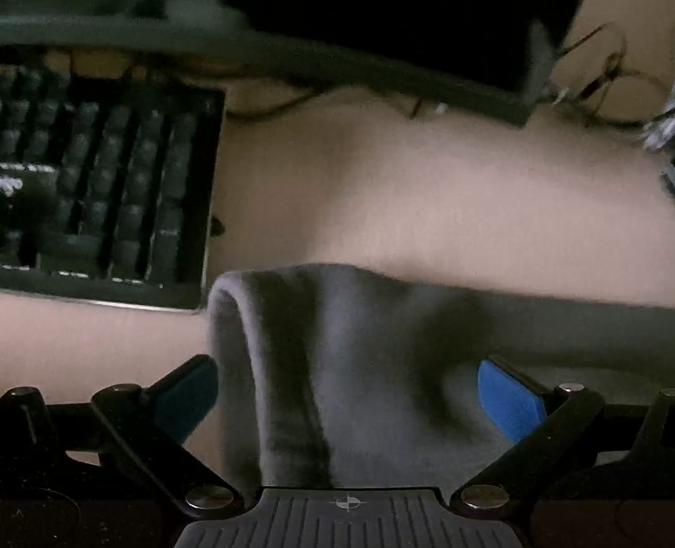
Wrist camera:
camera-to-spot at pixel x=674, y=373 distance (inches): 11.3
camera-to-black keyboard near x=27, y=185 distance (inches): 8.0
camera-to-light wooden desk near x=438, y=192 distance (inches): 13.5
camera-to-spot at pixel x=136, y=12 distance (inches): 7.7
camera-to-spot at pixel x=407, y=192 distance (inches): 13.1
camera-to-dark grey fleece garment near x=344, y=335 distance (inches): 8.8
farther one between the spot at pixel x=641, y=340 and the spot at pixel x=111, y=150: spot at pixel x=641, y=340
